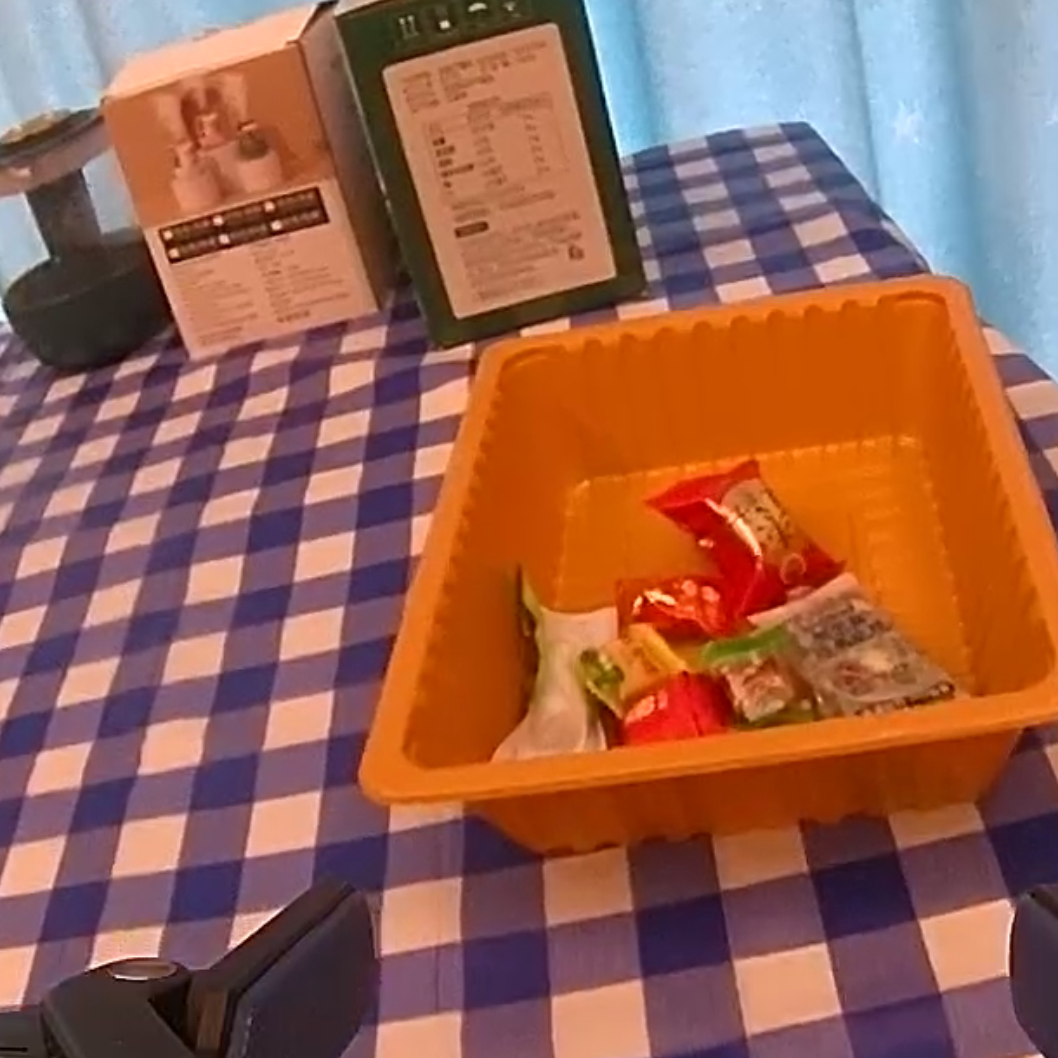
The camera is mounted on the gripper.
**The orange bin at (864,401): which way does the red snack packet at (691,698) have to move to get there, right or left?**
right

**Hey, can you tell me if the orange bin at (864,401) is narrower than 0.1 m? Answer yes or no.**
No.

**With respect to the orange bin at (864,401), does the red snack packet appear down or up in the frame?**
down

